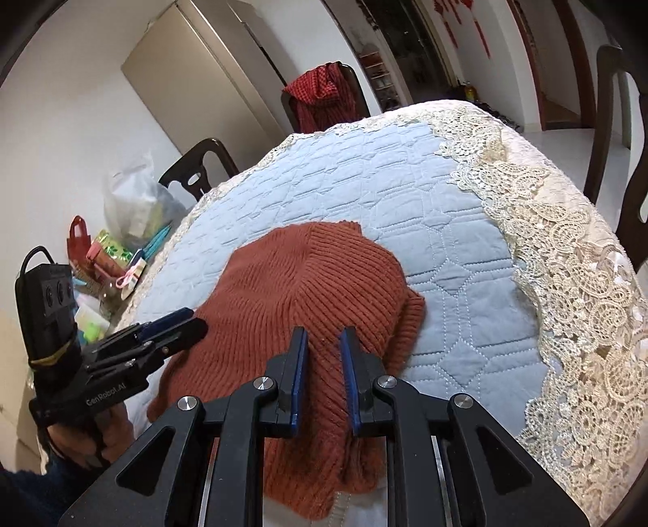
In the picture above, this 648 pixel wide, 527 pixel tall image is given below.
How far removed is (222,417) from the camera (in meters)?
0.07

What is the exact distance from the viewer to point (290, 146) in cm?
54.5

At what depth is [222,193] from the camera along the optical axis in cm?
58.8

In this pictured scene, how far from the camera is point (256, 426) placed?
6.1cm

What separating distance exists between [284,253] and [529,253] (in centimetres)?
18.8

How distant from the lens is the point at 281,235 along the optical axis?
225 mm

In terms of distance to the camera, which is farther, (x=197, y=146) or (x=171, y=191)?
(x=171, y=191)

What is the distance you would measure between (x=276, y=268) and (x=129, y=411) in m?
0.28

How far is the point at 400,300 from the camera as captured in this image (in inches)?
5.33

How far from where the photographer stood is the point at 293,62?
52.35 inches

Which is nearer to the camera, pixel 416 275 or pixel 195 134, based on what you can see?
pixel 416 275

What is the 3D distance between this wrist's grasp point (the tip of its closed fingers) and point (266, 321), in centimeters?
3.9

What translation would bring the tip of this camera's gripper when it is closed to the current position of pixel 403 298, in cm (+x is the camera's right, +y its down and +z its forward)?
(4.6, -2.2, 0.9)

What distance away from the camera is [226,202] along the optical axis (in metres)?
0.52

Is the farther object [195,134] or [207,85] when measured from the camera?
[195,134]

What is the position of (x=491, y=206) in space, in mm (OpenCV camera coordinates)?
(140, -55, 167)

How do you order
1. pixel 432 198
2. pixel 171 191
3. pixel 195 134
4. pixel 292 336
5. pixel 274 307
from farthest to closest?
1. pixel 195 134
2. pixel 171 191
3. pixel 432 198
4. pixel 274 307
5. pixel 292 336

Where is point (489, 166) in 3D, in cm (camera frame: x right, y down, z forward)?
(17.4, -11.0, 19.8)

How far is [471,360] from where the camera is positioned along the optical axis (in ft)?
0.36

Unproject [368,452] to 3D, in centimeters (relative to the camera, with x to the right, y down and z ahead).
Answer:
(2.2, 8.5, 9.5)

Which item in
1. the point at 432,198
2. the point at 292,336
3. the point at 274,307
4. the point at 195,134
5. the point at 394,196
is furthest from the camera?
the point at 195,134

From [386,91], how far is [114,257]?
307.4 cm

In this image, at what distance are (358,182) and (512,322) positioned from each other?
0.24 metres

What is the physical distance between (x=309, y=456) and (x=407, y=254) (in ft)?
0.49

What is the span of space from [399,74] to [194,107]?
252.5 centimetres

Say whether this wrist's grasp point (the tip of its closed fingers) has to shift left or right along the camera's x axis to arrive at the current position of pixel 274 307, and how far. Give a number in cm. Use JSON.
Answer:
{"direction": "left", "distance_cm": 3.0}

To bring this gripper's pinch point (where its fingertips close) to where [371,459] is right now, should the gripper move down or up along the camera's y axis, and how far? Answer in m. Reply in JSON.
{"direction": "down", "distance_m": 0.052}
